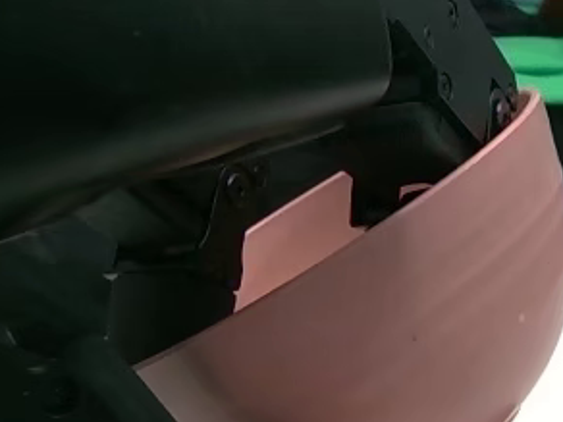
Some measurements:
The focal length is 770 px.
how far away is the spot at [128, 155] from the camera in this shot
7.0 cm.
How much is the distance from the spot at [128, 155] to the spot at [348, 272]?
5.2 cm.
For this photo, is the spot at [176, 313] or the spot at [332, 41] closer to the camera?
The spot at [332, 41].
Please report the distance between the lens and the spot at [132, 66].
6.7 cm.
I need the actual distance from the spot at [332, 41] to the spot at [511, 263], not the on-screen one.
6.2 cm.
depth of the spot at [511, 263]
12.7 cm.
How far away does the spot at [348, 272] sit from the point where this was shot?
11.5 cm.
